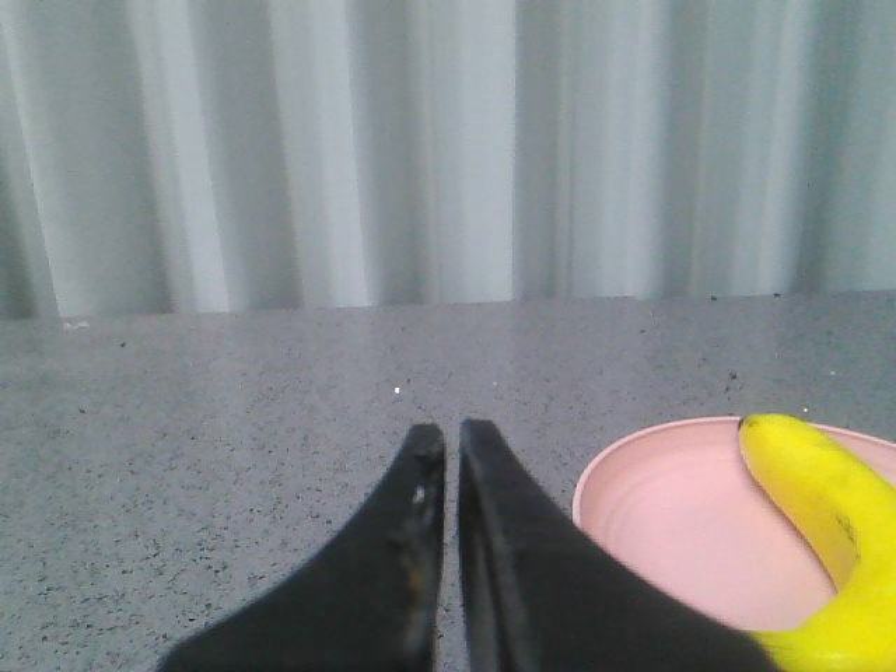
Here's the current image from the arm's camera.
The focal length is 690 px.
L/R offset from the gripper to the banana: 17.2 cm right.
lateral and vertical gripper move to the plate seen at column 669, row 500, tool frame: 12.1 cm right; 15.3 cm down.
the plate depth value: 36.9 cm.
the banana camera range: 30.8 cm.
